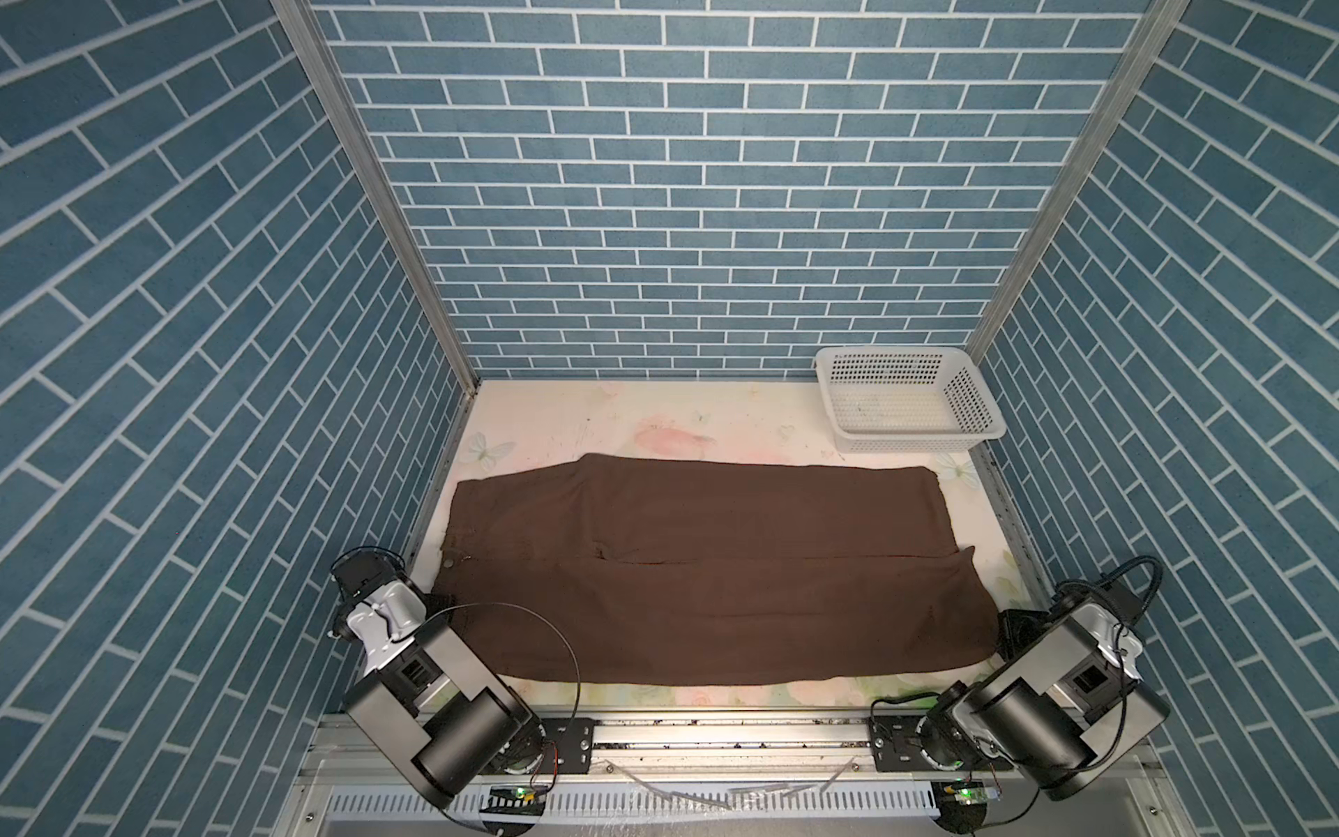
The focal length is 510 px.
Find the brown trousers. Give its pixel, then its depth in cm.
(607, 569), 90.9 cm
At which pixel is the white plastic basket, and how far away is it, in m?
(877, 399), 1.200 m
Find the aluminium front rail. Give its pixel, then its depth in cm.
(734, 745), 76.6 cm
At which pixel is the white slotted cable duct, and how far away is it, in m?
(561, 803), 0.712 m
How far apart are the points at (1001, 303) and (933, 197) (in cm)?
30.6
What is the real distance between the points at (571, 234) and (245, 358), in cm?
54.8
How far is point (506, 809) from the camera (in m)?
0.731
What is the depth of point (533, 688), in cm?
80.4
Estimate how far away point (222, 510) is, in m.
0.610
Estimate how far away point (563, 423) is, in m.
1.155
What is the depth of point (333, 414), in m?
0.796
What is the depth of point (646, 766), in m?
0.740
